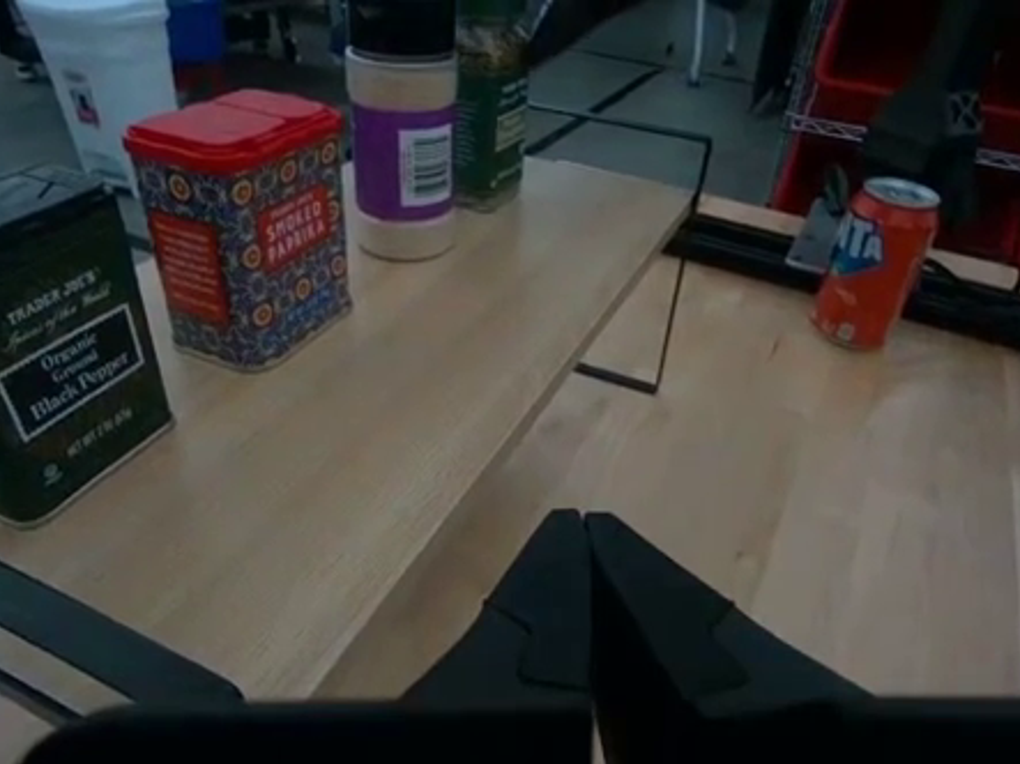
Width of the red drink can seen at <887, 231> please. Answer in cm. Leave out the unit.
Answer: 6.5
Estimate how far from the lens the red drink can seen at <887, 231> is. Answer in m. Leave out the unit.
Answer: 0.547
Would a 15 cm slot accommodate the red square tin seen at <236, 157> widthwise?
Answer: yes
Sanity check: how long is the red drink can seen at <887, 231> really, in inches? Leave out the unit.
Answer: 5.1
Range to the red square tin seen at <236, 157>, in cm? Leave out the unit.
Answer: 22.8
